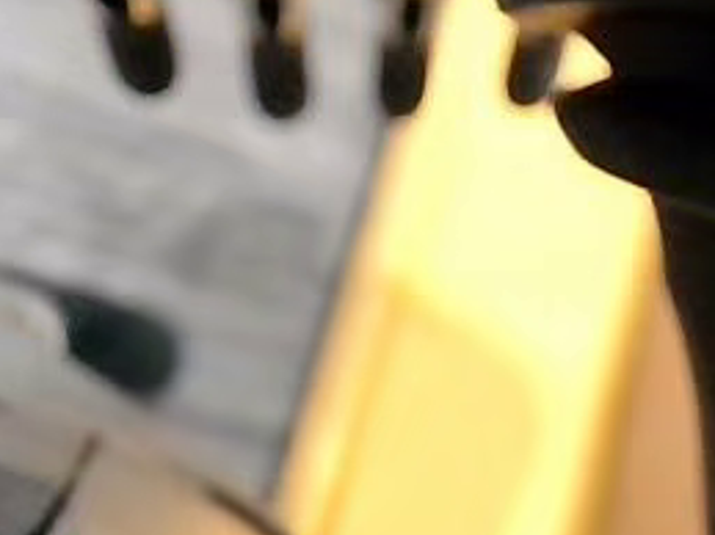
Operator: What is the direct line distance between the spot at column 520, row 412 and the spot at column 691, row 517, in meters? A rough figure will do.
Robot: Just about 0.10 m.
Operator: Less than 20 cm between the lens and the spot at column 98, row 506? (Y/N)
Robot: Y.
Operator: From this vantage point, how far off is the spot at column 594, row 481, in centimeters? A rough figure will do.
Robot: The spot at column 594, row 481 sits about 48 cm away.
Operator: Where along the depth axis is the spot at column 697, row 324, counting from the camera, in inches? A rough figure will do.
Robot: 3 in or so.
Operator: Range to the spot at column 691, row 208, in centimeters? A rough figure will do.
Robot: That's 6 cm.
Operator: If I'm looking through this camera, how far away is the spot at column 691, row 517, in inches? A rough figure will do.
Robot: Estimated at 17 in.
